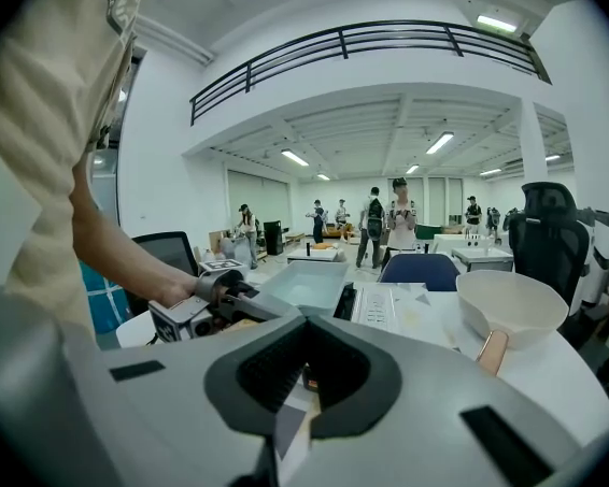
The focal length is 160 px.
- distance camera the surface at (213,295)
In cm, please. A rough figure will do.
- 19 cm.
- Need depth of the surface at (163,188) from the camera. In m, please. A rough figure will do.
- 2.32 m.
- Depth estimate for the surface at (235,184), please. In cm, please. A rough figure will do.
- 405 cm.
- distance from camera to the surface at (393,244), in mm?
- 1911 mm.
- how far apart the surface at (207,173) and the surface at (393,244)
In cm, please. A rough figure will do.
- 388 cm.
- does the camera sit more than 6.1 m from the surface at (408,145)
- No.
